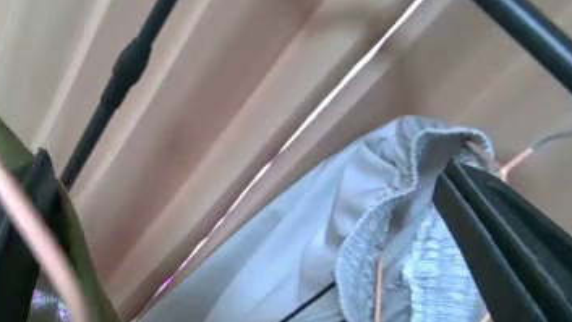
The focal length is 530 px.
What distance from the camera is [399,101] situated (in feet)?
2.002

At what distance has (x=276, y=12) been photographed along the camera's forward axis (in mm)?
636

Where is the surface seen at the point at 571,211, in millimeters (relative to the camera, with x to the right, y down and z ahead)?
(291, 53, 578)

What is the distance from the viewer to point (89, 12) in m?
0.906

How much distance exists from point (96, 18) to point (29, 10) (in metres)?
0.118

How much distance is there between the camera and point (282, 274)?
618 mm

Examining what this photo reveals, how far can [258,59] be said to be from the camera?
676mm

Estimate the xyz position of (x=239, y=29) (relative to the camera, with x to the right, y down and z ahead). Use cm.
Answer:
(-6.0, -16.3, 66.3)

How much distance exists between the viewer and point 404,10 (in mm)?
581

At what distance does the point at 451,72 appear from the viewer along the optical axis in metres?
0.584

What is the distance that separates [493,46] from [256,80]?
0.910ft

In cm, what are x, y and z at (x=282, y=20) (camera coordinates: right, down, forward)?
(-0.5, -16.6, 64.0)

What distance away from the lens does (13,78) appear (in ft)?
3.260

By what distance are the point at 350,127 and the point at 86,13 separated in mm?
557

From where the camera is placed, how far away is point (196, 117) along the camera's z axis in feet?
2.462
